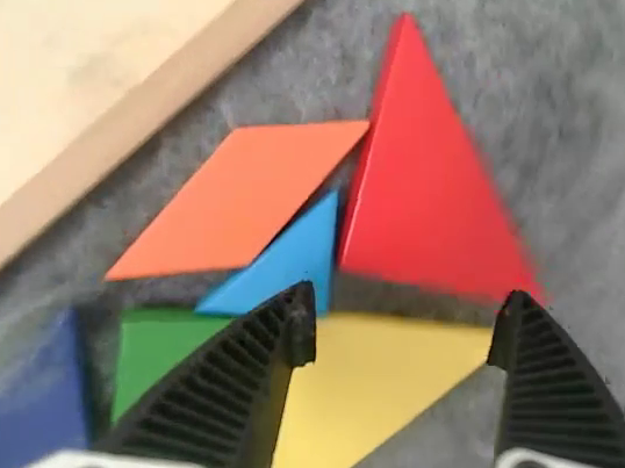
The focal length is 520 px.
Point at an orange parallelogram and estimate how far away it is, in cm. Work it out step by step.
Pixel: (242, 200)
Opposite edges: (200, 167), (276, 234)
Size in the image = √((276 − 200)² + (234 − 167)²) = 101 px
Actual size ≈ 2.6 cm
Distance from the camera = focal length × actual size ÷ size in the image = 520 × 2.6 ÷ 101 = 13.4 cm
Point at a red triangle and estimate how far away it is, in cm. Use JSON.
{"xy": [421, 200], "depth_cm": 14.8}
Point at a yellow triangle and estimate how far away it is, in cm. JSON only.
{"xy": [363, 384], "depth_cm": 15.2}
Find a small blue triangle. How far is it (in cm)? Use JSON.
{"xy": [281, 270], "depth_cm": 14.0}
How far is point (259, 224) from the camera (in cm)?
13.8
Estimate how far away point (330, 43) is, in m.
0.143
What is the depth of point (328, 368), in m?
0.149
